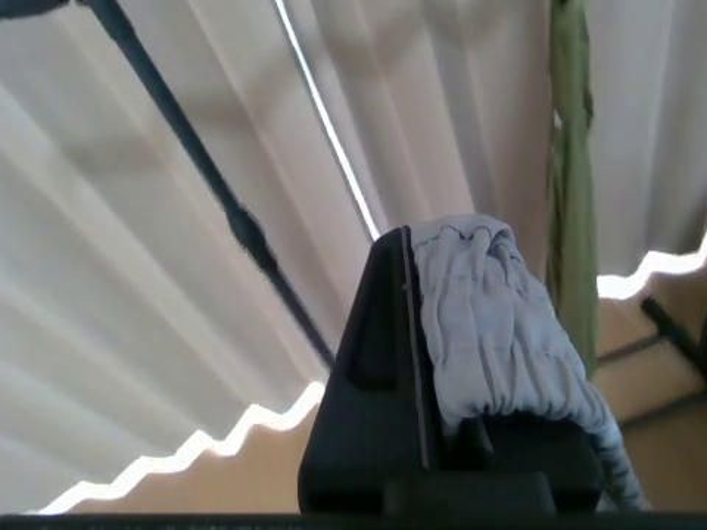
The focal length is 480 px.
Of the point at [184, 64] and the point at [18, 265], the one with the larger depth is the point at [18, 265].
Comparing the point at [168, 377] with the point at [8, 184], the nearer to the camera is the point at [8, 184].
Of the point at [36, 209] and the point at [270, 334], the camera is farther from the point at [270, 334].
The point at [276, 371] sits 1139 mm from the camera.
